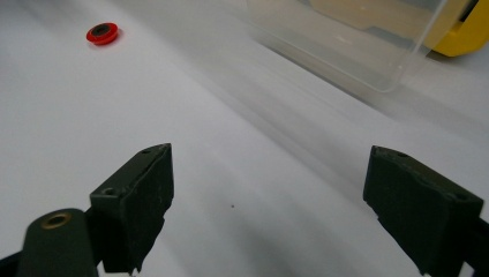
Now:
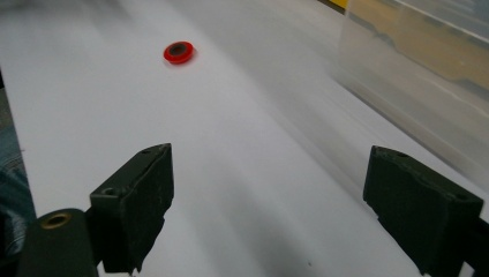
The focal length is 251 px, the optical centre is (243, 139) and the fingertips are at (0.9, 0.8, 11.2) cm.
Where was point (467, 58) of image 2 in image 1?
[367, 2]
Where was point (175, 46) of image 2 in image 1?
[99, 27]
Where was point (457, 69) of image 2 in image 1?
[362, 16]
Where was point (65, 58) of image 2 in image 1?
out of view
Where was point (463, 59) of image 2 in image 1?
[363, 4]
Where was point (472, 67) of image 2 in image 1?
[373, 11]
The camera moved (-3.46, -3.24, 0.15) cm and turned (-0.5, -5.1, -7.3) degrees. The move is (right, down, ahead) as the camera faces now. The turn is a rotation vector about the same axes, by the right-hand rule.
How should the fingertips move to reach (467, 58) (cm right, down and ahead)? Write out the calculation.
In image 1: (367, 2)
Lens distortion: small
With the camera's turn undone = (367, 2) rotated by (0.5, 5.1, 7.3) degrees = (415, 11)
Parallax in x = 415 - 467 = -52 px
Pixels from centre = 415 - 243 = 172 px
Depth = (focal length * move right - pixels from centre * move ahead) / parallax = (251 * (-3.46) - 172 * 0.15) / (-52) = (-868.46 - 25.8) / (-52) = -894.26 / (-52) = 17.2 cm
Right of the camera ≈ 15.5 cm
Down from the camera ≈ -5.6 cm
From the fingertips = (right, down, depth) - fingertips = (15.5, -5.6, 17.2) - (0.9, 0.8, 11.2) = (14.6, -6.4, 6.0) cm
Between the fingers? no
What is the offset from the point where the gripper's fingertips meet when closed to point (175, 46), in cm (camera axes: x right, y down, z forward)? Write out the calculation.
In image 1: (99, 27)
Lens distortion: small
With the camera's turn undone = (99, 27) rotated by (0.5, 5.1, 7.3) degrees = (141, 14)
Parallax in x = 141 - 175 = -34 px
Pixels from centre = 141 - 243 = -102 px
Depth = (focal length * move right - pixels from centre * move ahead) / parallax = (251 * (-3.46) - (-102) * 0.15) / (-34) = (-868.46 - (-15.3)) / (-34) = -853.16 / (-34) = 25.1 cm
Right of the camera = (x - centre x) * depth / focal length = (175 - 243) * 25.1 / 251 = -6.8 cm
Down from the camera = (y - centre y) * depth / focal length = (46 - 139) * 25.1 / 251 = -9.3 cm
From the fingertips = (right, down, depth) - fingertips = (-6.8, -9.3, 25.1) - (0.9, 0.8, 11.2) = (-7.7, -10.1, 13.9) cm
Between the fingers? no
